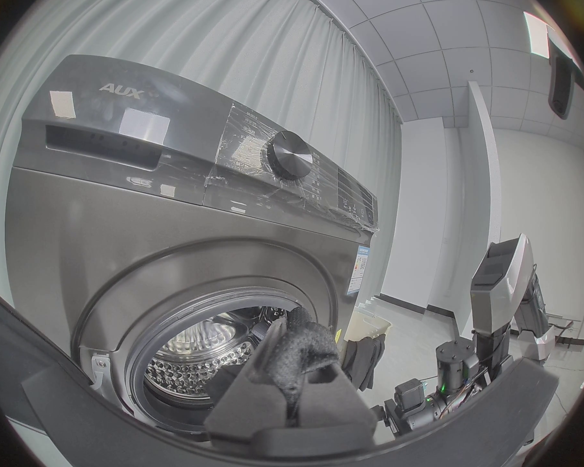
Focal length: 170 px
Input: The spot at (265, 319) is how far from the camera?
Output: Around 57.9 centimeters.
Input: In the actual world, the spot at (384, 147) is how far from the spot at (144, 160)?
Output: Around 222.3 centimeters.
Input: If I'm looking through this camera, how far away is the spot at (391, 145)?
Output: Around 184.4 centimeters.
